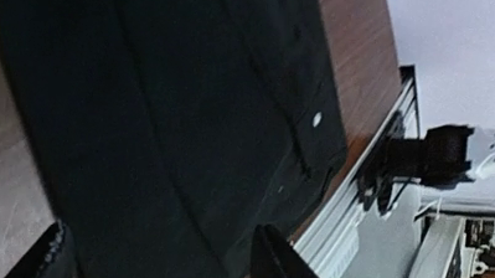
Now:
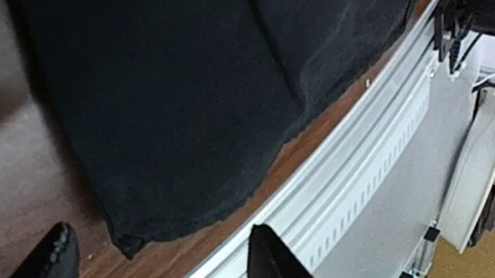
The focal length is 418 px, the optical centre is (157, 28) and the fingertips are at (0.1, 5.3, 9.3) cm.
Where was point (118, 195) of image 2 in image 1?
out of view
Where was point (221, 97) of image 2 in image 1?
[174, 277]
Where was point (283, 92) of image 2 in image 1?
[215, 266]
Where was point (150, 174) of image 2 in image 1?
out of view
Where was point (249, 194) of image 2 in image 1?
out of view
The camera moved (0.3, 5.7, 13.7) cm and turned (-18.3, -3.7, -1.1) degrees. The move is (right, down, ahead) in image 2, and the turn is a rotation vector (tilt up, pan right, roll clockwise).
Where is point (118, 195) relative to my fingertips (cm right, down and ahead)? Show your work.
In image 1: out of view, so can't triangulate
Estimated depth: about 15.1 cm
Right of the camera: about -1.5 cm
Down from the camera: about 6.4 cm
Offset = (right, down, depth) - fingertips = (-1.5, 6.4, 15.1) - (0.1, 5.3, 9.3) = (-1.6, 1.1, 5.8) cm
Between the fingers? no
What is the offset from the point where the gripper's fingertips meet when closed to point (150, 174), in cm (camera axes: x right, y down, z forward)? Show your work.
In image 1: out of view, so can't triangulate
Estimated depth: about 15.6 cm
Right of the camera: about -0.3 cm
Down from the camera: about 5.7 cm
Offset = (right, down, depth) - fingertips = (-0.3, 5.7, 15.6) - (0.1, 5.3, 9.3) = (-0.4, 0.4, 6.3) cm
Between the fingers? no
